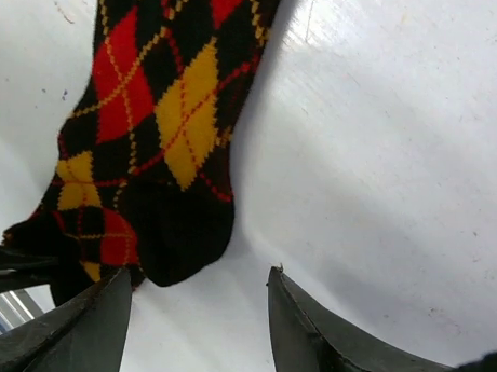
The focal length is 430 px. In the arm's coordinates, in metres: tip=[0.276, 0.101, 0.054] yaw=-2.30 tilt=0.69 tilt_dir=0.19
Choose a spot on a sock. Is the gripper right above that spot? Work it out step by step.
Sock: at (137, 197)
Going straight down, the gripper lands at: (260, 229)
Offset right in the image ≈ -0.053 m
Offset up in the image ≈ 0.009 m
Image right, in the arm's axes = (cos(yaw), sin(yaw)) = (cos(-2.30), sin(-2.30)) = (-0.666, -0.746)
Image up, in the arm's axes = (-sin(yaw), cos(yaw)) = (0.746, -0.666)
Move = offset right * image right + offset up * image up = -0.053 * (-0.666, -0.746) + 0.009 * (0.746, -0.666) = (0.042, 0.034) m
New position = tip + move = (0.276, 0.101) + (0.042, 0.034) = (0.318, 0.135) m
Length of the move = sqrt(0.042^2 + 0.034^2) = 0.054 m
Lined up (within 0.02 m)? 0.054 >= 0.02, so no
